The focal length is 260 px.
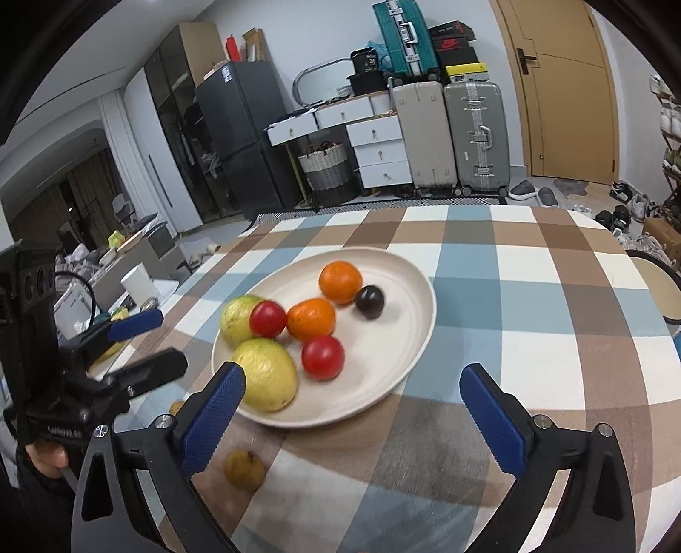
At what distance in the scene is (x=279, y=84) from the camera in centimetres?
175.5

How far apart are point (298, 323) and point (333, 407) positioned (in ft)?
0.241

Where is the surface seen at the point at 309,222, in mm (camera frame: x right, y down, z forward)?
(-83, -137, 481)

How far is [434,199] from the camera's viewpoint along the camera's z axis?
5.327ft

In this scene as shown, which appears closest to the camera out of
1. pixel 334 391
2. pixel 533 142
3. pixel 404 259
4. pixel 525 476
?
pixel 525 476

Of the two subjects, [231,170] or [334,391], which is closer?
[334,391]

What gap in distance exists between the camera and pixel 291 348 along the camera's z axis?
22.9 cm

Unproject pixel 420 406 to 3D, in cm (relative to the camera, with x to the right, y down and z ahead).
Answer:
(4.6, 7.6, 16.1)

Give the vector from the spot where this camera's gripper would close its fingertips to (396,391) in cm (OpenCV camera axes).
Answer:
(3.0, 3.3, 4.6)

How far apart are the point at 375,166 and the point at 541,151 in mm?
1396

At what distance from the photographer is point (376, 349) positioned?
0.674 ft

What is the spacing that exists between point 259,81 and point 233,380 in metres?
2.520

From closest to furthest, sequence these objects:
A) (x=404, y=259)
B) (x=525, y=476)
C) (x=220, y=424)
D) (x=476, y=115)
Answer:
(x=525, y=476), (x=220, y=424), (x=404, y=259), (x=476, y=115)

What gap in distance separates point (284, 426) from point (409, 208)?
377mm

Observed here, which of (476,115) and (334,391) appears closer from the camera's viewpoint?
(334,391)

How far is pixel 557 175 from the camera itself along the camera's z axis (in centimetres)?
150.2

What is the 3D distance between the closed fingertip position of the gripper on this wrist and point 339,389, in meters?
0.067

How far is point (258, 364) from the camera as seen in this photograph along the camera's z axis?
16.3 cm

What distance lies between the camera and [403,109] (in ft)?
4.475

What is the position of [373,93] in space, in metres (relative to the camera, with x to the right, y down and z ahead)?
(0.139, -1.357, 1.382)

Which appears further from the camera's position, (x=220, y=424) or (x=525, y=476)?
(x=220, y=424)

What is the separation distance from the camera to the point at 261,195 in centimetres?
213.7

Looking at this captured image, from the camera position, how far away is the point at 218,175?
2.273 m

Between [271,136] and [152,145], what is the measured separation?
80.84 inches

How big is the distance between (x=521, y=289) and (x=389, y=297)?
13.1 centimetres

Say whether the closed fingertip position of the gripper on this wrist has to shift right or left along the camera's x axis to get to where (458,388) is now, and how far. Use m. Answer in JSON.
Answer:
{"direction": "right", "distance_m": 0.072}

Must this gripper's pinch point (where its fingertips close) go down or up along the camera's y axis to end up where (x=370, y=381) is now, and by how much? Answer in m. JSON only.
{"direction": "down", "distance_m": 0.028}
